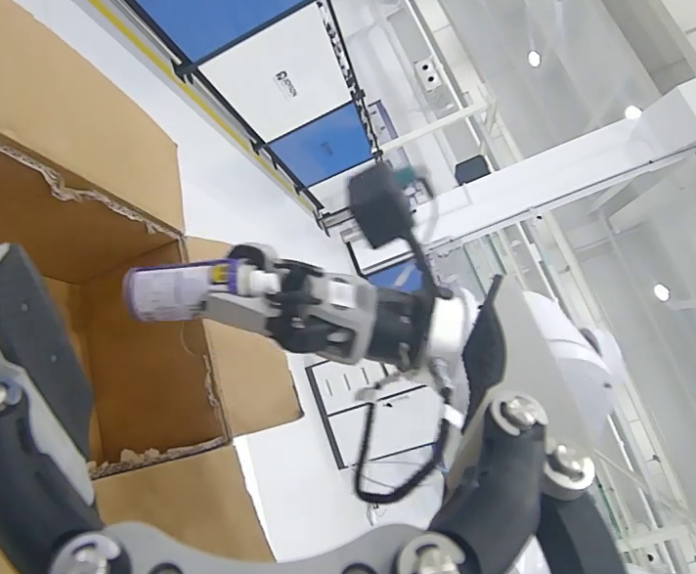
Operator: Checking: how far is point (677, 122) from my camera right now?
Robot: Approximately 5.04 metres.
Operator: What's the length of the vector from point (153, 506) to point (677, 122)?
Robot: Roughly 6.10 metres in a straight line.
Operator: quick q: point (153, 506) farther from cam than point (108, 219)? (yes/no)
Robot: no
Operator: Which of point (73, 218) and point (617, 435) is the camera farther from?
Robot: Point (617, 435) is the farther one.
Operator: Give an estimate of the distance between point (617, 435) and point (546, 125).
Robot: Somewhere around 4.03 metres.
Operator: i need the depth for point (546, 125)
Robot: Around 6.48 metres.
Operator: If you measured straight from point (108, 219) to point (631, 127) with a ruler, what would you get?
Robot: roughly 6.12 metres
